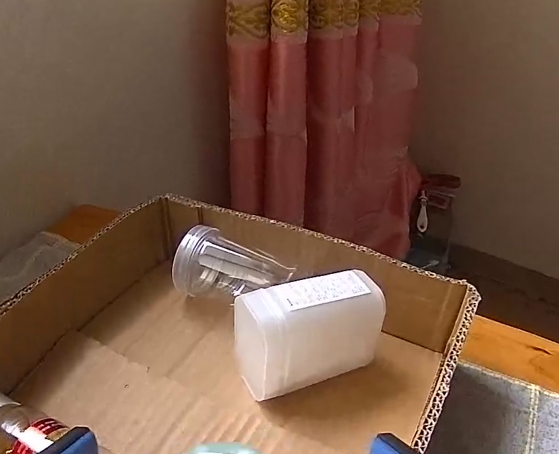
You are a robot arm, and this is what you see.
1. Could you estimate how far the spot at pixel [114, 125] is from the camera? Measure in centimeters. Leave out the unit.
57.1
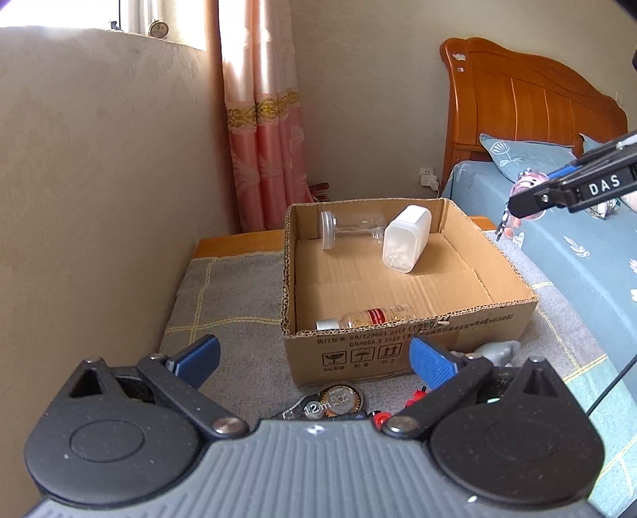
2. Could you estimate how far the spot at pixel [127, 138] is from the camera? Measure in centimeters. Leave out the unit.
26.5
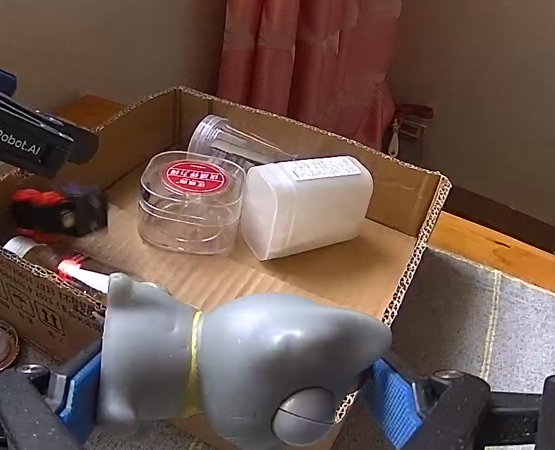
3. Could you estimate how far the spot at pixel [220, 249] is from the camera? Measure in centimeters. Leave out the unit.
37.3
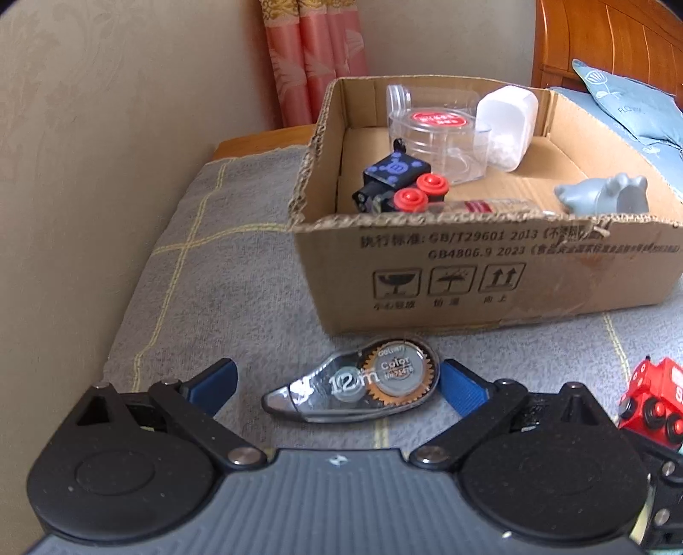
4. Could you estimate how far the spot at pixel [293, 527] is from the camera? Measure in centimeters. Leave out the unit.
4.1
